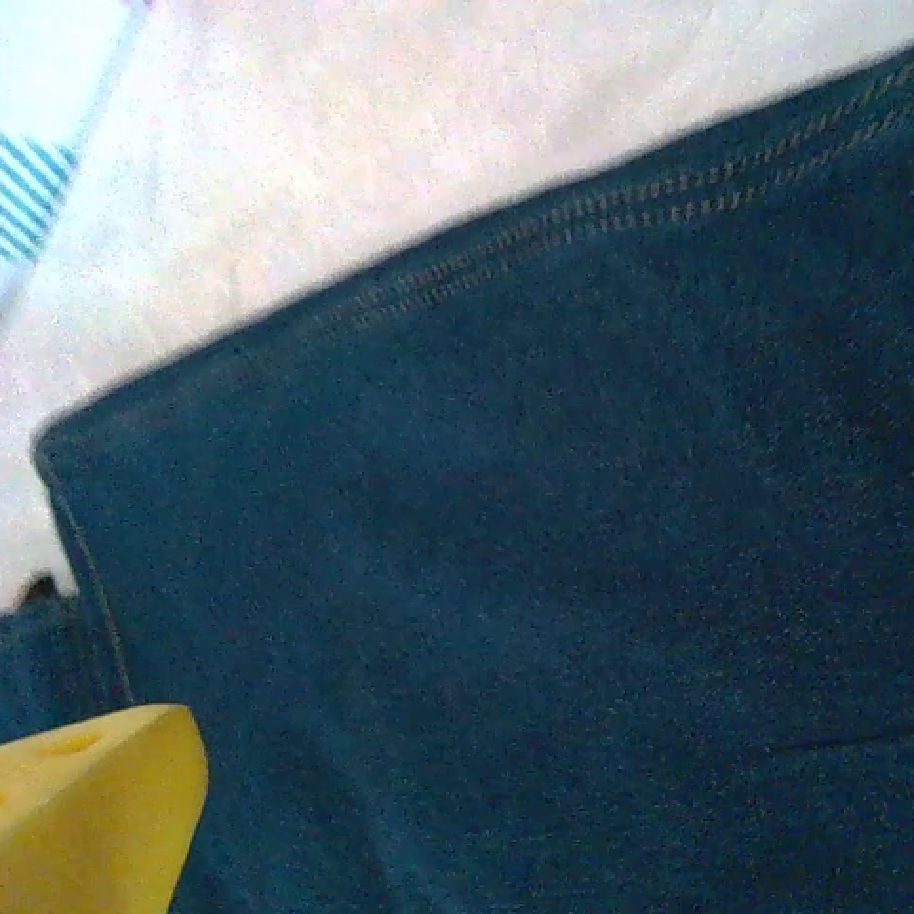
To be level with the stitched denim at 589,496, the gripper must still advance 0.088 m.
